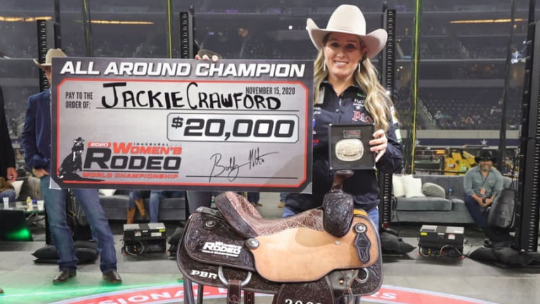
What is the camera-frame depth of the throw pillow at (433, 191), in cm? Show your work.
Edges: (421, 189), (445, 191)
Real span across the line of sight ≈ 33.7 cm
Span in pixels = √((445 − 421)² + (191 − 189)²) = 24 px
Focal length ≈ 490 px
Distance from the camera = focal length × real span ÷ span in pixels = 490 × 33.7 ÷ 24 = 688.0 cm
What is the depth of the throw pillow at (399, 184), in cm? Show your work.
Edges: (396, 174), (399, 197)
Real span across the line of sight ≈ 32.1 cm
Span in pixels = √((399 − 396)² + (197 − 174)²) = 23 px
Distance from the camera = focal length × real span ÷ span in pixels = 490 × 32.1 ÷ 23 = 683.9 cm
